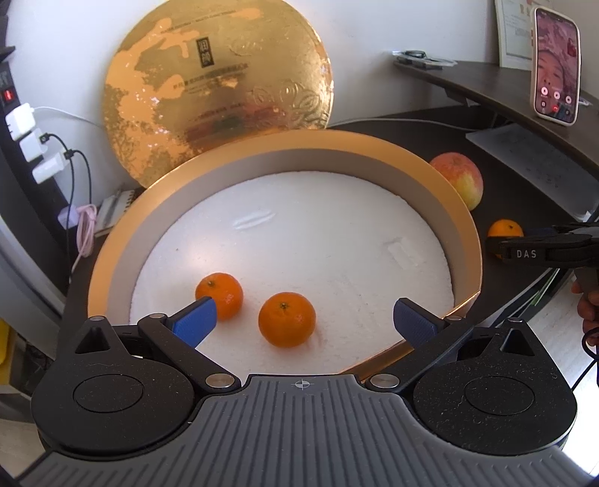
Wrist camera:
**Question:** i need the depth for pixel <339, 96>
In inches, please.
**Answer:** Close to 20 inches.

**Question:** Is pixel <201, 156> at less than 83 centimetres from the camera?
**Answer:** yes

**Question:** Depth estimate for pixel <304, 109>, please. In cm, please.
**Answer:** 39 centimetres from the camera.

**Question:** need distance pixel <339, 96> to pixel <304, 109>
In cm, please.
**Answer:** About 16 centimetres.

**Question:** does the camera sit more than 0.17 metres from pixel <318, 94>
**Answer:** yes

